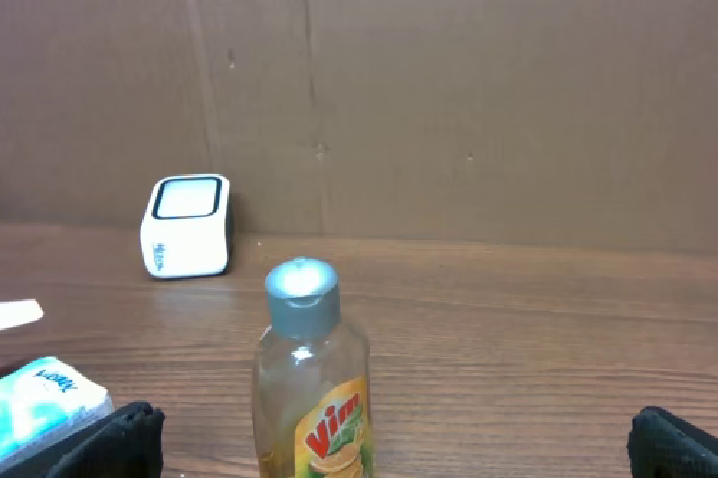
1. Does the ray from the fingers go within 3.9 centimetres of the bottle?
Nope.
